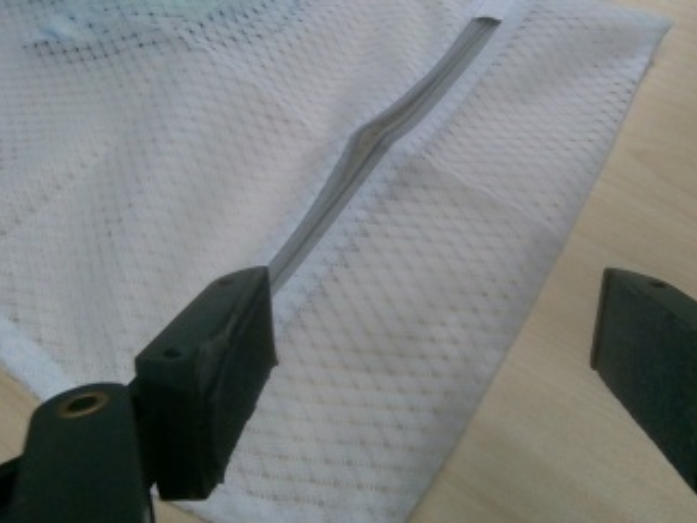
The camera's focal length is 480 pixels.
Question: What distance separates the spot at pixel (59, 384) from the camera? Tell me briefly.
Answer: From the lens, the spot at pixel (59, 384) is about 17.1 cm away.

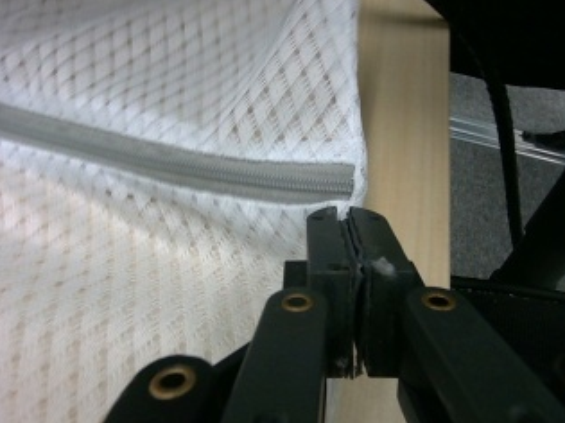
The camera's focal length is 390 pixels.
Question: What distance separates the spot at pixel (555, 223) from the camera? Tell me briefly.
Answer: From the lens, the spot at pixel (555, 223) is about 30.9 cm away.

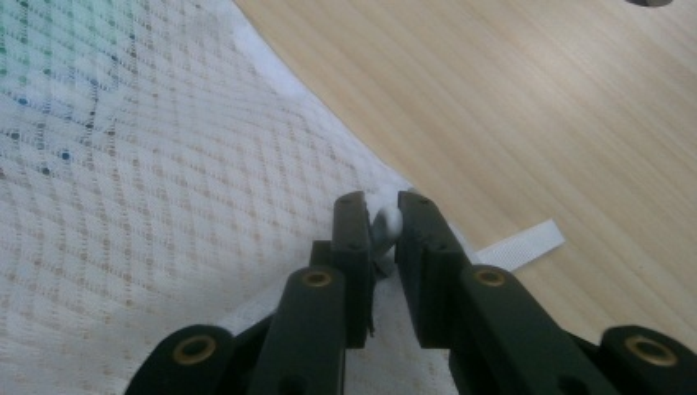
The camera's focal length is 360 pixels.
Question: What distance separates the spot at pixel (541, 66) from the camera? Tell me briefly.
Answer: From the lens, the spot at pixel (541, 66) is about 16.4 cm away.

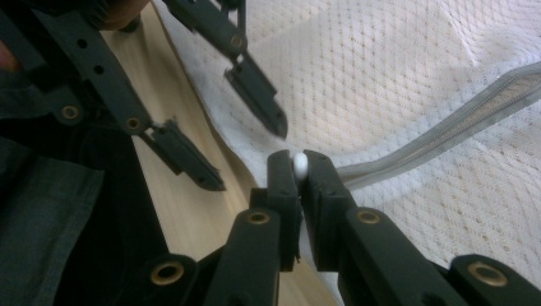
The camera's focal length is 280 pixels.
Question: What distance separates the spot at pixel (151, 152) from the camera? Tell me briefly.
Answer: From the lens, the spot at pixel (151, 152) is about 16.2 cm away.

